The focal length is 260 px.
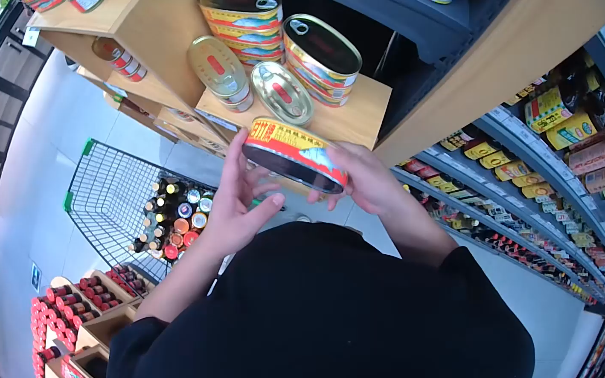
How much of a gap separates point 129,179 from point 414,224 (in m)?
1.28

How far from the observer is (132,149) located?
162.1cm

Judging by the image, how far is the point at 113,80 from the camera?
0.57m

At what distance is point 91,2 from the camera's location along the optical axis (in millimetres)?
212

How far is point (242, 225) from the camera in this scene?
298 mm

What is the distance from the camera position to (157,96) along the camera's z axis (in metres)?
0.58

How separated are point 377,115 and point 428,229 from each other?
9.65 inches

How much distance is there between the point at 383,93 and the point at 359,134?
105mm

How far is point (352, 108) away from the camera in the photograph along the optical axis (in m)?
0.48

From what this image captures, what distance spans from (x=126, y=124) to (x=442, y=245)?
2.17 meters

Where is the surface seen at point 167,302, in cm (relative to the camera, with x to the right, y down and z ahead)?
(-18.7, 16.9, 31.7)

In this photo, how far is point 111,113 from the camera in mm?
1773

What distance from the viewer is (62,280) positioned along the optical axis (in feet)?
2.83

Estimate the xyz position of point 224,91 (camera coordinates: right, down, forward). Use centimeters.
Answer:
(-12.7, -16.3, 40.3)

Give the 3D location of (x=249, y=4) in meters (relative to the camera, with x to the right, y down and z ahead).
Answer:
(-0.072, -0.286, 0.328)

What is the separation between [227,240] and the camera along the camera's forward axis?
0.988 ft
